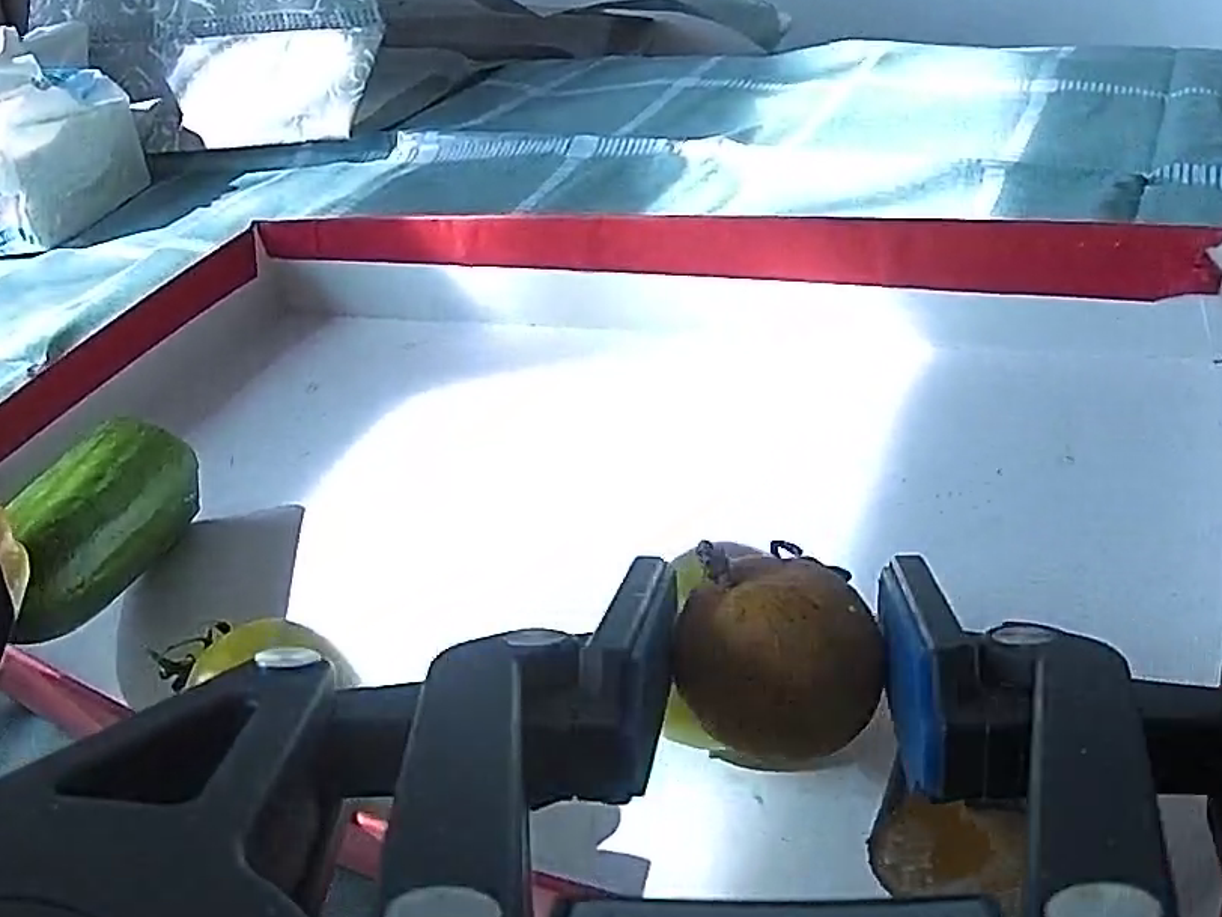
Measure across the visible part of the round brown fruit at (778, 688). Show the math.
Physical size ≈ 2.7 cm
Edge pixels: (778, 544), (778, 770)
Apparent size = 770 - 544 = 226 px
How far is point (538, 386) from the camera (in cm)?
30.0
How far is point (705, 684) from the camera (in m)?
0.12
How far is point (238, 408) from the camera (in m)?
0.31
